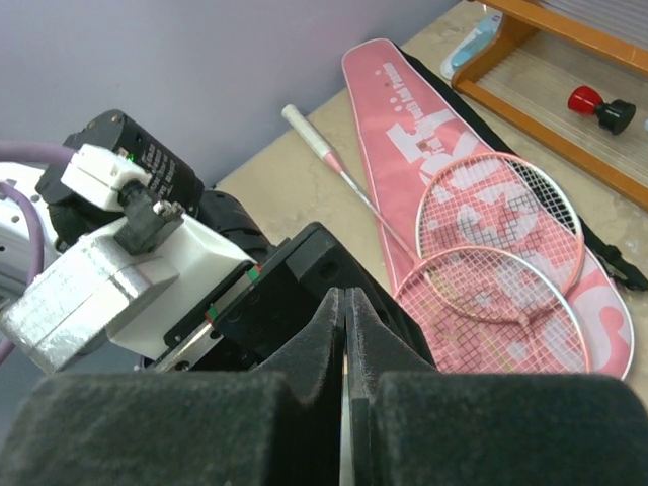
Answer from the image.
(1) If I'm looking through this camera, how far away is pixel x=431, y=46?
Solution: Estimated at 77.9cm.
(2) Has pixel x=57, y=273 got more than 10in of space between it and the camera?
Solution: nope
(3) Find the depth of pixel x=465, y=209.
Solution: Around 58.7cm.
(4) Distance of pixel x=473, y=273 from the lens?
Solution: Maybe 53.6cm.
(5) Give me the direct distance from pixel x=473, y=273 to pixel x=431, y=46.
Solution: It comes to 46.1cm.
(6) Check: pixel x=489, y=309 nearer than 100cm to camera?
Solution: yep
